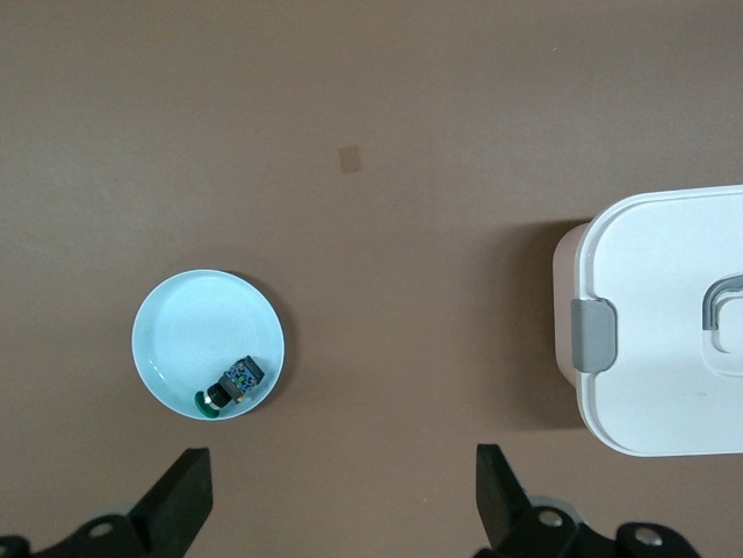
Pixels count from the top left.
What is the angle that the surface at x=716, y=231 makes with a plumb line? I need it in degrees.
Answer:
Approx. 87 deg
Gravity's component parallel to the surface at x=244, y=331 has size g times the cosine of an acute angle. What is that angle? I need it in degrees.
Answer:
Approx. 89 deg
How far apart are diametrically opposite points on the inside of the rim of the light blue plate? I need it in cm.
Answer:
Approx. 17.6 cm
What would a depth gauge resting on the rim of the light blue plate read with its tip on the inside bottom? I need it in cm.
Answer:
Approx. 1.4 cm
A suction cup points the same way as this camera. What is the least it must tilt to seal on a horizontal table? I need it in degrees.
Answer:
Approx. 6 deg
